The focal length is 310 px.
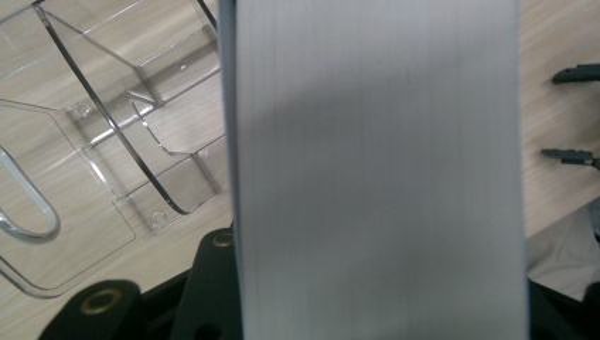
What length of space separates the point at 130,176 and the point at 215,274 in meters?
0.266

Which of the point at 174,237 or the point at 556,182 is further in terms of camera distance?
the point at 556,182

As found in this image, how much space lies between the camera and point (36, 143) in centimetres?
28.7

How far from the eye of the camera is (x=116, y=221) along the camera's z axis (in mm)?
299

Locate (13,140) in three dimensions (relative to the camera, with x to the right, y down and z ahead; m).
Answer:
(-0.267, -0.027, 0.284)

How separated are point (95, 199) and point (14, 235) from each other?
0.420ft

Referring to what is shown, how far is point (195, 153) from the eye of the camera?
0.303m

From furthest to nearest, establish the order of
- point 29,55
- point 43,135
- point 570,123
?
1. point 570,123
2. point 43,135
3. point 29,55

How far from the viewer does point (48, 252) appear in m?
0.294

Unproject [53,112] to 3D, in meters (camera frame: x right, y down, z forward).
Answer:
(-0.233, -0.054, 0.286)

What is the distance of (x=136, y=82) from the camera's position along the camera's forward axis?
29.2 centimetres

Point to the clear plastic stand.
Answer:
(133, 128)

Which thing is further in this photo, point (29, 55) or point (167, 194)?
point (29, 55)

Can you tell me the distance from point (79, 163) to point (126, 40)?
126 millimetres

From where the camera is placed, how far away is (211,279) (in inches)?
2.88

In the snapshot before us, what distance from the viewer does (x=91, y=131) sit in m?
0.291

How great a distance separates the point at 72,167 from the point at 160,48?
0.141 m

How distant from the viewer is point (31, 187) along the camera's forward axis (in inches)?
8.14
